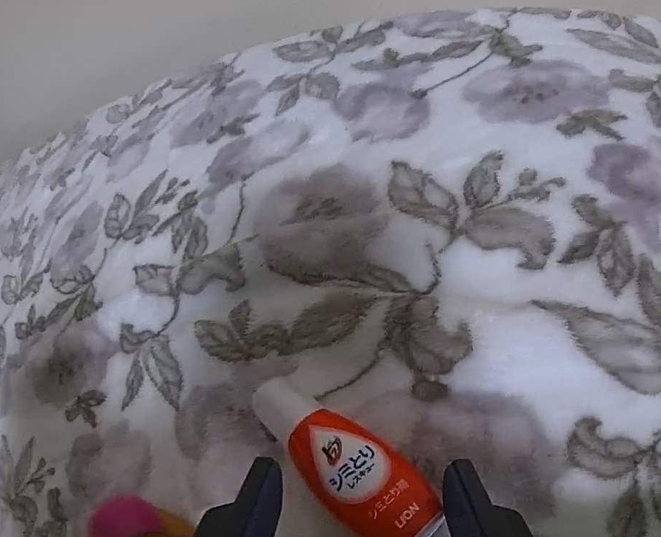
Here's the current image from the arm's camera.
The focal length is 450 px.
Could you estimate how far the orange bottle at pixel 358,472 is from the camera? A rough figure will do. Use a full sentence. The orange bottle at pixel 358,472 appears at a camera distance of 0.12 metres.
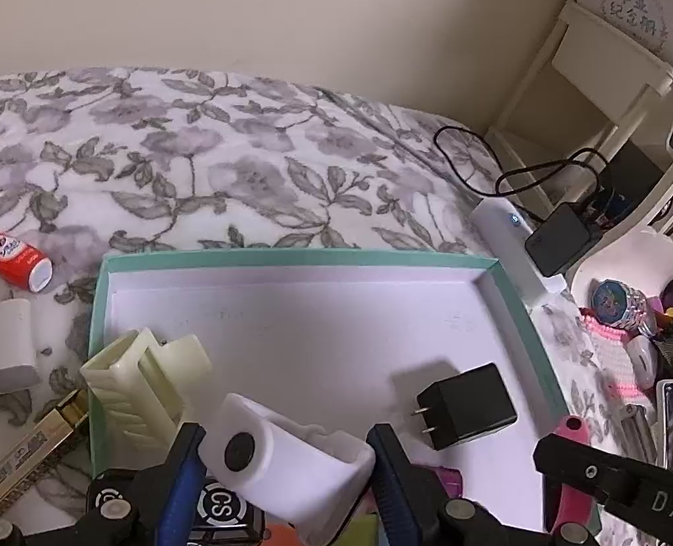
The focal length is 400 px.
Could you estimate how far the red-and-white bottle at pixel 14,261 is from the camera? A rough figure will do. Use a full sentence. The red-and-white bottle at pixel 14,261 appears at a camera distance of 0.18 metres.
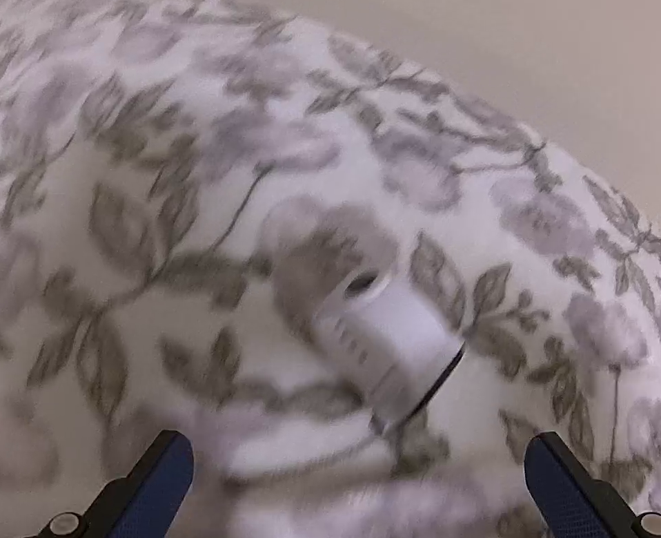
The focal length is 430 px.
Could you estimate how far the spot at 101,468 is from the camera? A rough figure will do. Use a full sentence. The spot at 101,468 appears at a camera distance of 0.12 metres.
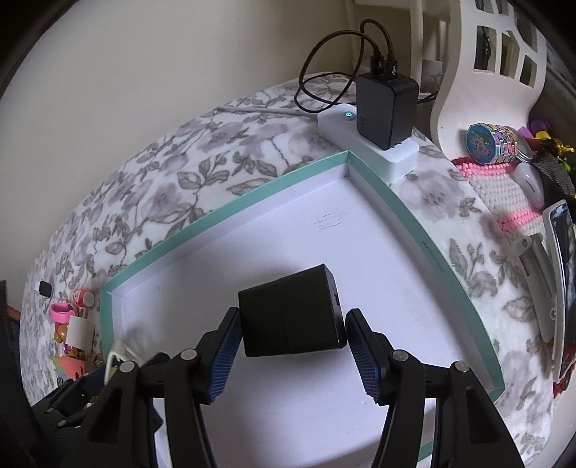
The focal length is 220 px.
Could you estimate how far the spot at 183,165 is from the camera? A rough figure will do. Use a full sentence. The spot at 183,165 appears at a camera distance of 0.27 metres.
